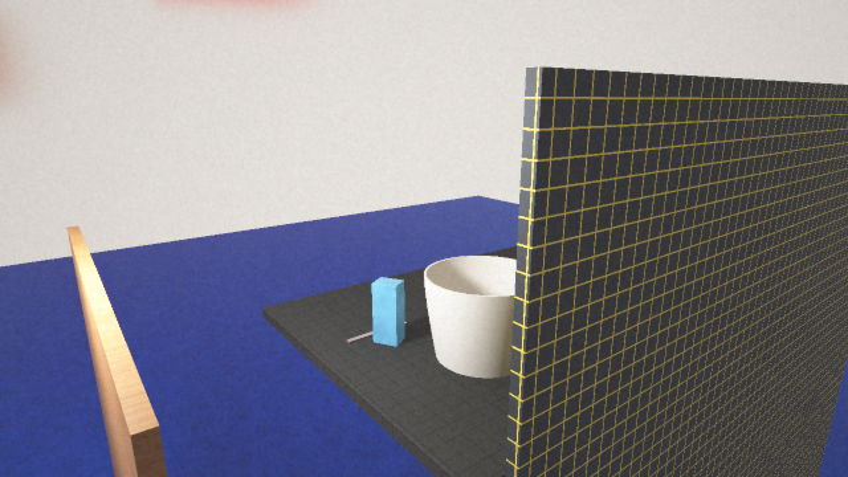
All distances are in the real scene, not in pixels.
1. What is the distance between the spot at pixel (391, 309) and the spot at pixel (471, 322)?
21.3 centimeters
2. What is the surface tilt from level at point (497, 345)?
81°
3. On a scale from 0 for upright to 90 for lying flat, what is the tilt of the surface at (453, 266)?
5°
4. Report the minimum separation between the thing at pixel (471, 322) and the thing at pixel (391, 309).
5.9 centimeters
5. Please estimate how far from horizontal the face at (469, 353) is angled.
80°
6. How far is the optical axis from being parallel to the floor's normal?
75°
